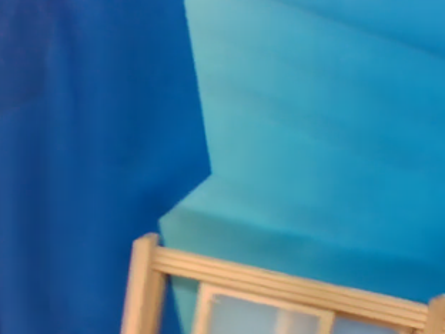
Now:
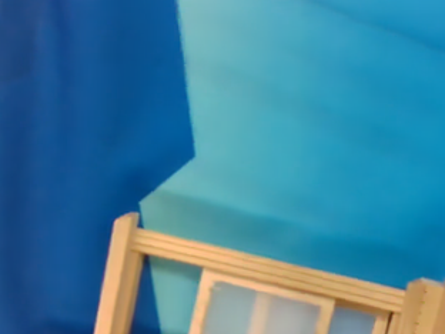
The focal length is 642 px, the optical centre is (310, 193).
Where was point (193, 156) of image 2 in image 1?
[209, 173]
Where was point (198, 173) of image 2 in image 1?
[216, 191]
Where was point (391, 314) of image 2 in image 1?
[414, 331]
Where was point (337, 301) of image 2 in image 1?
[358, 318]
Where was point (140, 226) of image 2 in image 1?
[161, 245]
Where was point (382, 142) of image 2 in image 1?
[401, 154]
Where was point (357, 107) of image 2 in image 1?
[373, 120]
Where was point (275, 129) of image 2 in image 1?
[291, 144]
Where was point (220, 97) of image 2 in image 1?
[233, 114]
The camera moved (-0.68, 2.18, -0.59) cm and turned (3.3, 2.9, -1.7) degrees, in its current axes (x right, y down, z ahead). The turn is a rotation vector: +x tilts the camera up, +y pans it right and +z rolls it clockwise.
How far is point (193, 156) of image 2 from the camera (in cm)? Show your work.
Match in image 1: (209, 173)
Lens distortion: small
With the camera's turn undone = (209, 173) rotated by (-3.3, -2.9, 1.7) degrees = (176, 206)
Shift in y = 206 - 156 = 50 px
Pixels from centre = 206 - 193 = 13 px
Depth = (focal length * move down - pixels from centre * move ahead) / shift = (642 * 2.18 - 13 * (-0.59)) / 50 = (1399.56 - (-7.67)) / 50 = 1407.23 / 50 = 28.1 cm
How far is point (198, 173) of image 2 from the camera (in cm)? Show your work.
Match in image 1: (216, 191)
Lens distortion: small
With the camera's turn undone = (216, 191) rotated by (-3.3, -2.9, 1.7) degrees = (182, 225)
Shift in y = 225 - 173 = 52 px
Pixels from centre = 225 - 193 = 32 px
Depth = (focal length * move down - pixels from centre * move ahead) / shift = (642 * 2.18 - 32 * (-0.59)) / 52 = (1399.56 - (-18.88)) / 52 = 1418.44 / 52 = 27.3 cm
